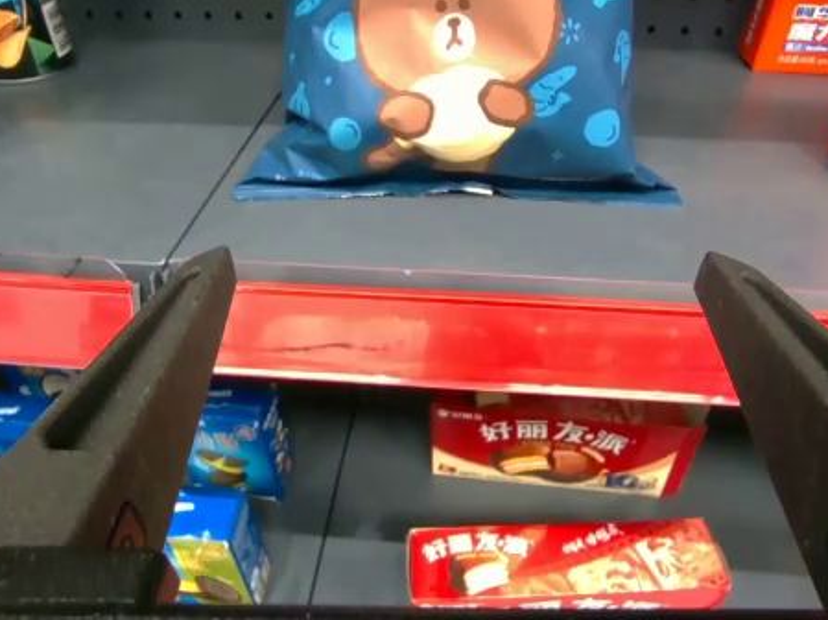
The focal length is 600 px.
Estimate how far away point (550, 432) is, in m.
0.589
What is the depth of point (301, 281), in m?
0.262
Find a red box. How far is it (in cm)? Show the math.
Position in the image: (579, 565)
Edges: (410, 563), (725, 563)
Size in the image = 725 − 410 = 315 px
True size ≈ 24.9 cm
Depth = focal length × true size ÷ size in the image = 600 × 24.9 ÷ 315 = 47.4 cm
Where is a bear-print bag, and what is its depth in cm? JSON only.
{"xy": [456, 91], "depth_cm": 26.3}
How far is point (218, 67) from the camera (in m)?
0.440
